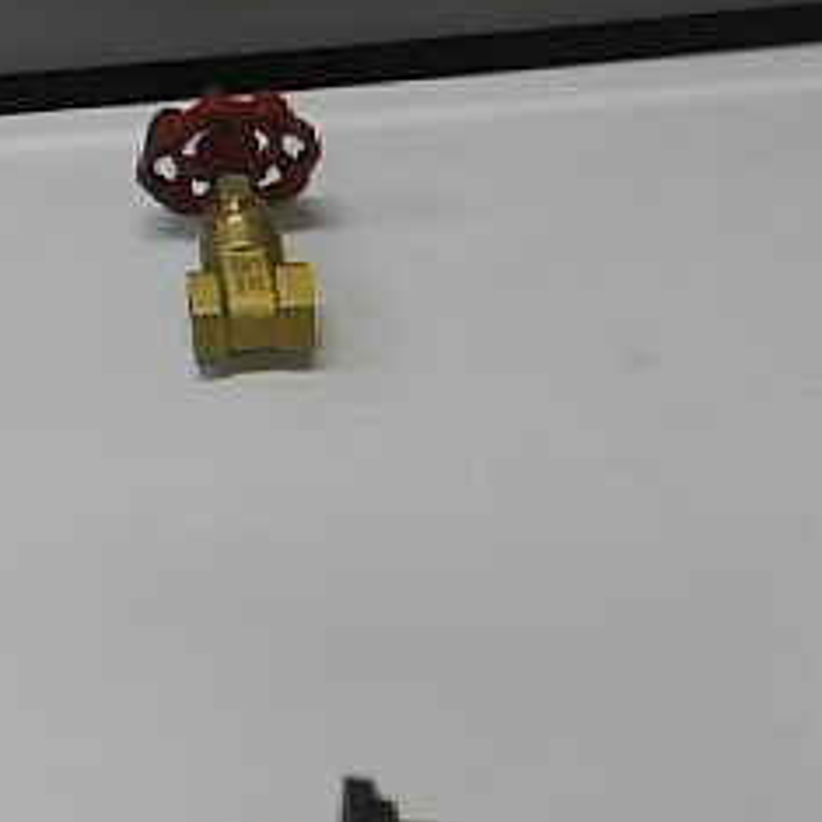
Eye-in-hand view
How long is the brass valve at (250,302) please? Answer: 5.4 cm.
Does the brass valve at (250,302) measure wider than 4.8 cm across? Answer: No.
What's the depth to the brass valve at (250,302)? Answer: 45.7 cm.
